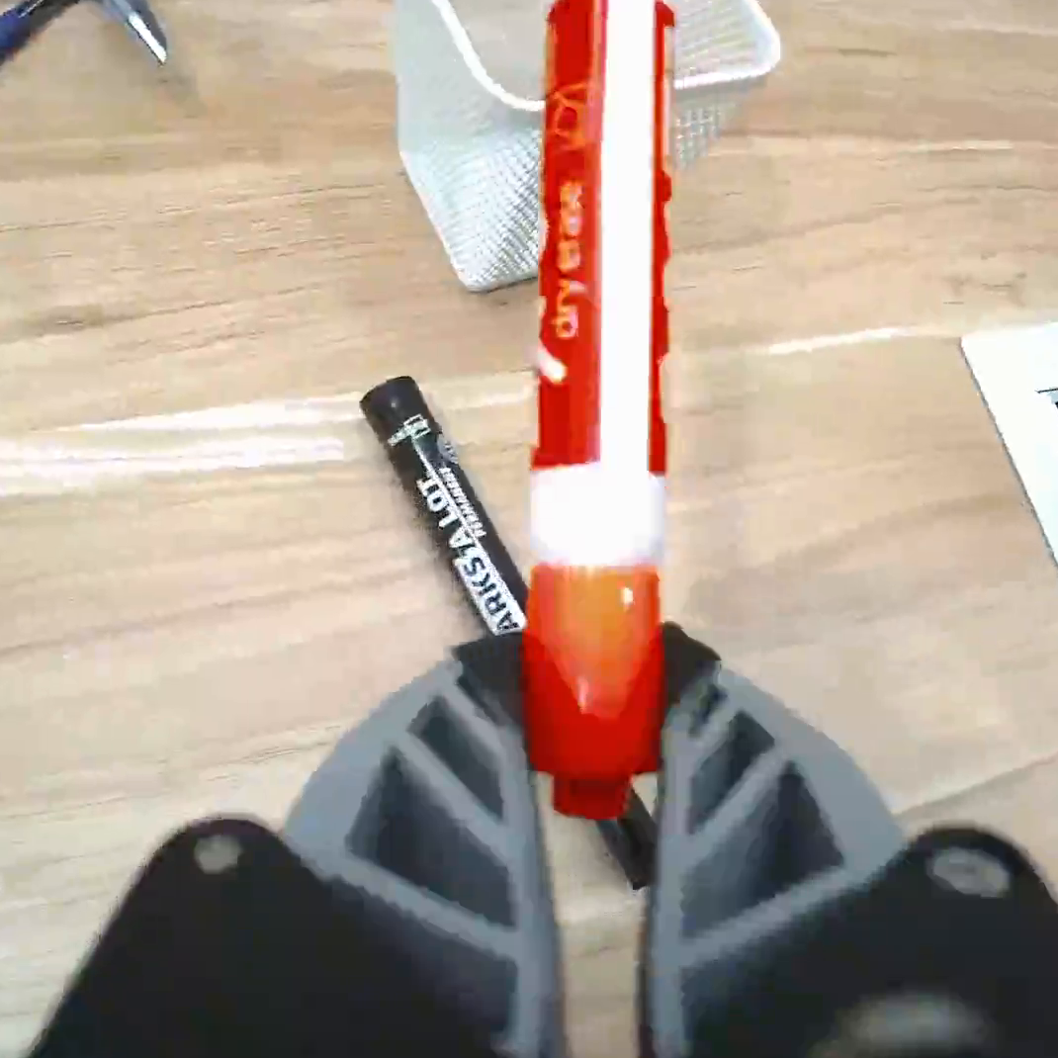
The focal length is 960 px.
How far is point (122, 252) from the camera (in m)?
0.31
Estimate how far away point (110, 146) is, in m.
0.33
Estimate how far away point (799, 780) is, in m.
0.08
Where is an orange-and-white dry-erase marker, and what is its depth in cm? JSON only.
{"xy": [605, 188], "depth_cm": 11.4}
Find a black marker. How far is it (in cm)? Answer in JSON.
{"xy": [420, 454], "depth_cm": 28.8}
